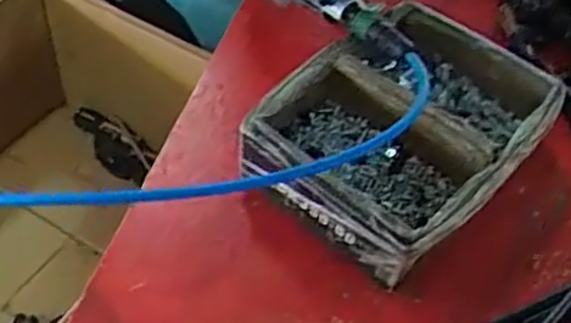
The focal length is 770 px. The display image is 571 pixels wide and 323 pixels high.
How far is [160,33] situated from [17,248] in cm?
33.6

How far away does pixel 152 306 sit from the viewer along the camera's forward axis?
0.588 meters

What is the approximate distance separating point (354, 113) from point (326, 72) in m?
0.045

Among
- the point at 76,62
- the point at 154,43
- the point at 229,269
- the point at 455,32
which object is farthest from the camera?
the point at 76,62

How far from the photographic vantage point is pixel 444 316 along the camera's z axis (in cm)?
60.7

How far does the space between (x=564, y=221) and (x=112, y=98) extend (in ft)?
2.008

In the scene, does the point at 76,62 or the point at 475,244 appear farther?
the point at 76,62

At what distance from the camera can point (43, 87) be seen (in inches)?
41.45

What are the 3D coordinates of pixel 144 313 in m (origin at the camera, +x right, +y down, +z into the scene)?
(-0.107, 0.116, 0.585)

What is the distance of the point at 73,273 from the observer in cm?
96.9

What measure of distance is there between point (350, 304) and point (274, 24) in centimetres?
33.4

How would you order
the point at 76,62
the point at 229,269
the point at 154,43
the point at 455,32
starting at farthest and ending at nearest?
the point at 76,62
the point at 154,43
the point at 455,32
the point at 229,269

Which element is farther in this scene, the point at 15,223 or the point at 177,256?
the point at 15,223

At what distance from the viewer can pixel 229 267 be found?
0.617m

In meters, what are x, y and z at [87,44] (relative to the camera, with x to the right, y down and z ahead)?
(-0.255, -0.150, 0.979)

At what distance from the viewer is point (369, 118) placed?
0.690m

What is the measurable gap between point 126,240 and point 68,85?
489 millimetres

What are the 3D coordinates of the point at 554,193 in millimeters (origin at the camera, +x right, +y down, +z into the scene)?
(241, 28, 696)

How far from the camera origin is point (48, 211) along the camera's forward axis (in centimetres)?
95.8

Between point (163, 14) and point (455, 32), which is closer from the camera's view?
point (455, 32)

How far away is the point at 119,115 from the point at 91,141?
58mm

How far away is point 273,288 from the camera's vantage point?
61.2cm

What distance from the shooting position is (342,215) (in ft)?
1.942
